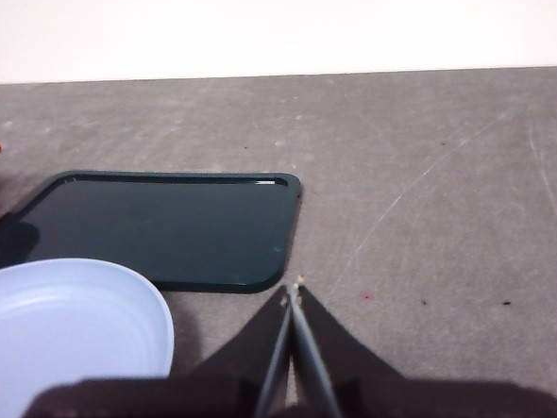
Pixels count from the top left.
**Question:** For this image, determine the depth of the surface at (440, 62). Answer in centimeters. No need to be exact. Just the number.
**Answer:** 70

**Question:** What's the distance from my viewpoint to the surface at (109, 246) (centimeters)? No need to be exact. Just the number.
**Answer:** 35

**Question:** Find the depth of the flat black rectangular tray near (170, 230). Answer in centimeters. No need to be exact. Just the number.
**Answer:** 37

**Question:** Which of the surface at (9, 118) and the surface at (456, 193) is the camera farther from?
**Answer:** surface at (9, 118)

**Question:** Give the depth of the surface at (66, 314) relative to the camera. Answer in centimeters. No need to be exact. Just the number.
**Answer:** 30

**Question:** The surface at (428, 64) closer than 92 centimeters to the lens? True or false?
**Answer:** True.

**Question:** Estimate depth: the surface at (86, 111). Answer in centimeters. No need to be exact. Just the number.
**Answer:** 66

